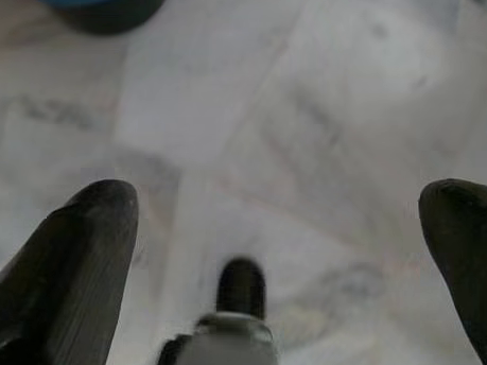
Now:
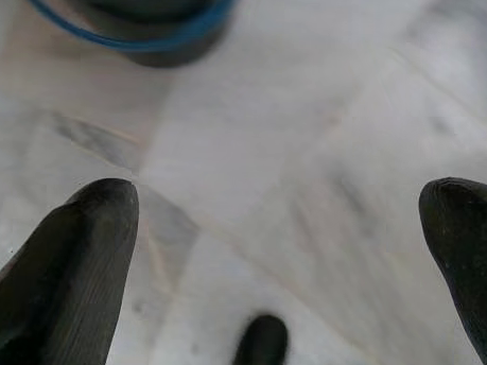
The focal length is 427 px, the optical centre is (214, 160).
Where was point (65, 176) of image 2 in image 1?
[42, 153]
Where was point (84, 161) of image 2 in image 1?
[58, 135]
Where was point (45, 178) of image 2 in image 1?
[23, 160]
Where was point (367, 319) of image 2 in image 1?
[354, 218]
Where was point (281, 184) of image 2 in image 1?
[247, 113]
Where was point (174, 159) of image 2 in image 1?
[143, 113]
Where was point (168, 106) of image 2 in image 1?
[127, 67]
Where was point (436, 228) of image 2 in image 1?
on the gripper
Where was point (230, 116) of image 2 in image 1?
[187, 62]
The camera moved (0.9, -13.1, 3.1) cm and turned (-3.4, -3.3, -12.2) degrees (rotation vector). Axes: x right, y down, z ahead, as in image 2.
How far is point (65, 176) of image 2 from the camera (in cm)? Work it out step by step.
Match in image 1: (42, 153)
Lens distortion: small
With the camera's turn undone = (42, 153) rotated by (3.4, 3.3, 12.2) degrees = (77, 95)
Parallax in y = 95 - 176 = -81 px
Pixels from centre = 95 - 160 = -65 px
Depth = (focal length * move down - pixels from centre * move ahead) / parallax = (427 * (-13.1) - (-65) * 3.1) / (-81) = (-5593.7 - (-201.5)) / (-81) = -5392.2 / (-81) = 66.6 cm
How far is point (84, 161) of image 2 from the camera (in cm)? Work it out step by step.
Match in image 1: (58, 135)
Lens distortion: small
With the camera's turn undone = (58, 135) rotated by (3.4, 3.3, 12.2) degrees = (95, 81)
Parallax in y = 81 - 161 = -80 px
Pixels from centre = 81 - 160 = -79 px
Depth = (focal length * move down - pixels from centre * move ahead) / parallax = (427 * (-13.1) - (-79) * 3.1) / (-80) = (-5593.7 - (-244.9)) / (-80) = -5348.8 / (-80) = 66.9 cm
